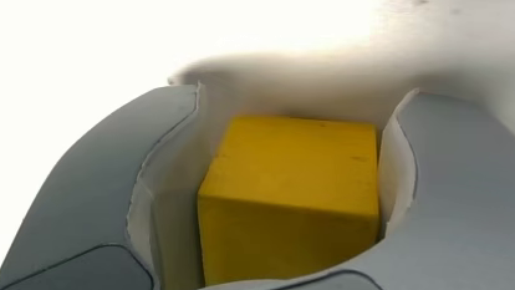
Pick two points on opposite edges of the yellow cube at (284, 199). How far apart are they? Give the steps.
Real size ≈ 4.0 cm
Edge pixels: (198, 201), (378, 198)
Size in pixels = √((378 - 198)² + (201 - 198)²) = 180 px
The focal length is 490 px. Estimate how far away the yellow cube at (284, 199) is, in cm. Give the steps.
Depth = focal length × real size / size in pixels = 490 × 4.0 / 180 = 10.9 cm
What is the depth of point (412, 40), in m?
0.122
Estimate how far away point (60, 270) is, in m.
0.074
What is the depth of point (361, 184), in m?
0.111
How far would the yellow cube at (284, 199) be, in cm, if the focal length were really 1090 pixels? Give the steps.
Depth = focal length × real size / size in pixels = 1090 × 4.0 / 180 = 24.2 cm
